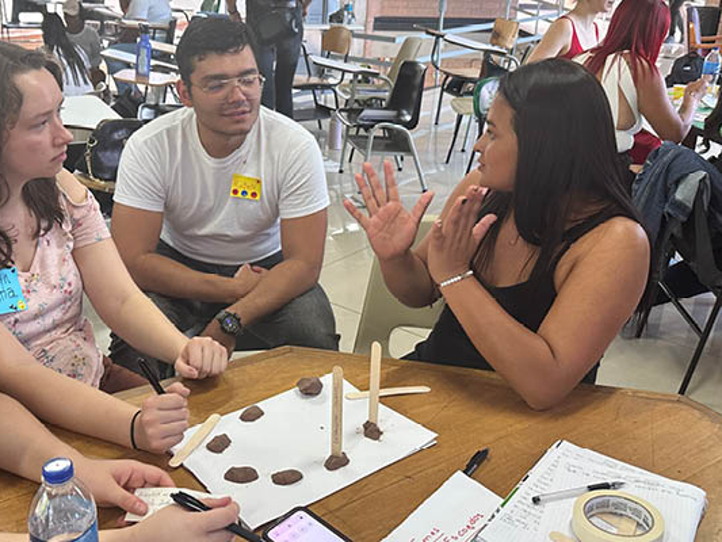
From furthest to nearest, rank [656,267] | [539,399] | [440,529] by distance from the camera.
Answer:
[656,267] > [539,399] > [440,529]

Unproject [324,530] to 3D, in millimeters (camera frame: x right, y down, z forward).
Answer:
(-51, 358, 1077)

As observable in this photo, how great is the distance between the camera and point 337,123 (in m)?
5.88

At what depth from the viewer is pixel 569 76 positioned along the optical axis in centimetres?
160

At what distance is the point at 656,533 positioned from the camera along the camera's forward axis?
1.07 meters

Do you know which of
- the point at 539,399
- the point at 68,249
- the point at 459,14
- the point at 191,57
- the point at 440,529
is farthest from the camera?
the point at 459,14

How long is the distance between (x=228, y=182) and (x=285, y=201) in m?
0.18

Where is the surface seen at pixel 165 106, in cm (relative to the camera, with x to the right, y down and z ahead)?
(-121, -102, 475)

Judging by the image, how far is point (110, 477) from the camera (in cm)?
112

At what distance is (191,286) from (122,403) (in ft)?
3.19

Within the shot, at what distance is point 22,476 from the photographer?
117 cm

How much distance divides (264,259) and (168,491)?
1405 millimetres

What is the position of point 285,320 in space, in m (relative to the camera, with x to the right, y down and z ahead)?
(-0.22, 0.15, 2.29)

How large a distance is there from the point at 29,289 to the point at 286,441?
722 millimetres

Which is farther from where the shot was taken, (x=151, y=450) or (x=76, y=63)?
(x=76, y=63)

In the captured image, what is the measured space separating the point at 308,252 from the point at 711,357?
74.5 inches

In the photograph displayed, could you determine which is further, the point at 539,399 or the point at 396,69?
the point at 396,69

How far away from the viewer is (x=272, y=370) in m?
1.51

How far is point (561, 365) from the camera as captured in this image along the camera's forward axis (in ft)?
4.69

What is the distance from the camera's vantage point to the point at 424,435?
1.32 meters

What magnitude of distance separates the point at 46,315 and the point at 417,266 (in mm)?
861

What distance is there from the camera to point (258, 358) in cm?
155

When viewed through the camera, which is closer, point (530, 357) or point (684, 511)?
point (684, 511)
